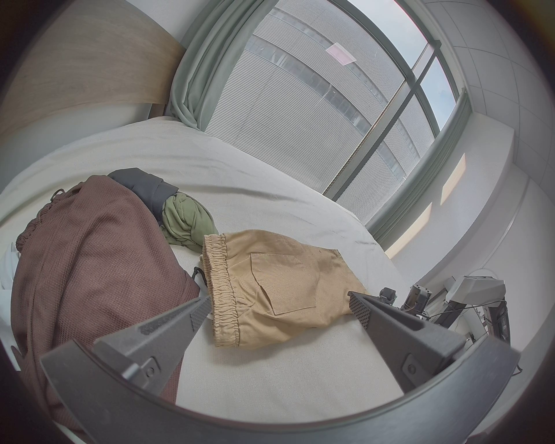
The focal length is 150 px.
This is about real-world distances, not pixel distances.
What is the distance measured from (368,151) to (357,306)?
155.3cm

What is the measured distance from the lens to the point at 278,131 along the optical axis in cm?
109.1

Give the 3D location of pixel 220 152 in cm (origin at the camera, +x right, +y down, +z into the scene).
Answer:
(-29.8, -37.0, 71.7)

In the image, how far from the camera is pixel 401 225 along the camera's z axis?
1.67 meters

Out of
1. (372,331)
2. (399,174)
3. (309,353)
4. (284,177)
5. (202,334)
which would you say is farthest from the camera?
(399,174)

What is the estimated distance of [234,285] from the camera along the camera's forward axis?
7.64 inches

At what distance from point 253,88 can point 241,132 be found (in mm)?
341

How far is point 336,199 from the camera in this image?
1.47 metres

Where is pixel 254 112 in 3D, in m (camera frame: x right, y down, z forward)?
(-0.173, -0.825, 0.963)

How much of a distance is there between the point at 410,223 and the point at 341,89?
1.78 metres

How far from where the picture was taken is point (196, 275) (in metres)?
0.21

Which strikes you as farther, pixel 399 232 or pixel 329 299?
pixel 399 232

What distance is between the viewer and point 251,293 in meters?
0.20

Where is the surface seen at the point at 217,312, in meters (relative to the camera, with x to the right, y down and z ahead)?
(-0.071, 0.106, 0.154)

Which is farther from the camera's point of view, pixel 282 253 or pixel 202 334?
pixel 282 253

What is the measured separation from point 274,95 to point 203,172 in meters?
0.93

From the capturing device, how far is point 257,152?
1.16 metres

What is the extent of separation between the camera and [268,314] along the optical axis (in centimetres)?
17.5

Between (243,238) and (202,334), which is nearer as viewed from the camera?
(202,334)

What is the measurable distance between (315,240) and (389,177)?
5.123 ft

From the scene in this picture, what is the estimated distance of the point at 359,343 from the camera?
264 mm

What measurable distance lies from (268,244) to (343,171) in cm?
142.1

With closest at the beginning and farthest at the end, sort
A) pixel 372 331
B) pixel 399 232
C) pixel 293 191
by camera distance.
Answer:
pixel 372 331
pixel 293 191
pixel 399 232
